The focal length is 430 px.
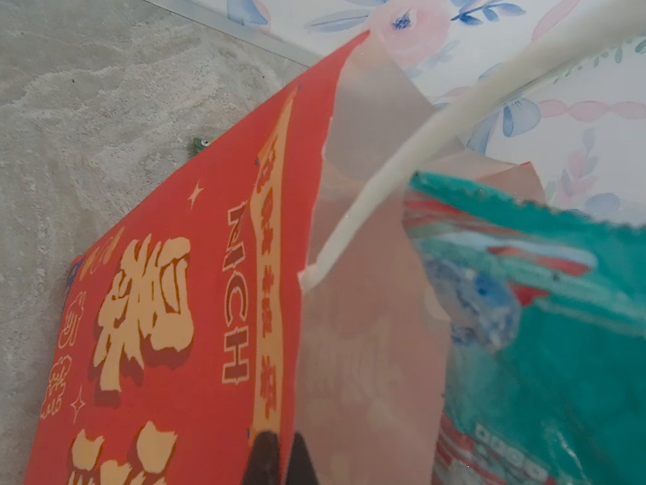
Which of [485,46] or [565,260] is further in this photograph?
[485,46]

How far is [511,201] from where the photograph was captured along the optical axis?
0.086 meters

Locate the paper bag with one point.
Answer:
[157, 345]

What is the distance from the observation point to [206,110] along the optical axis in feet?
1.372

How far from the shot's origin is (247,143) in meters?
0.135

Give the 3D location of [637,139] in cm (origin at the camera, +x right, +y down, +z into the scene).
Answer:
(43.0, -13.6, 63.0)

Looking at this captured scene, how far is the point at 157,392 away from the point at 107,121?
0.285m

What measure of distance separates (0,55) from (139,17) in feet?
0.444

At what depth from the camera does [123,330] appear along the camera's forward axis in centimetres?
16.7

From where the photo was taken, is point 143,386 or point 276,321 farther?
point 143,386

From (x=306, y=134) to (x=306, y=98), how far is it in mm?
13

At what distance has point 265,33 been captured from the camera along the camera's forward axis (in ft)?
1.706

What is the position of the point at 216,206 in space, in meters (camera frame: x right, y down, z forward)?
(-0.036, -0.011, 0.139)

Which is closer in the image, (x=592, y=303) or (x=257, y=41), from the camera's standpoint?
(x=592, y=303)

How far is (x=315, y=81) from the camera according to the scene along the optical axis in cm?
12.3

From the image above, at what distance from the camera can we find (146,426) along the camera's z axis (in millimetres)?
133

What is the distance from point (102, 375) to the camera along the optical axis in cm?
17.3

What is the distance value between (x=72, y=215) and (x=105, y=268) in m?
0.131
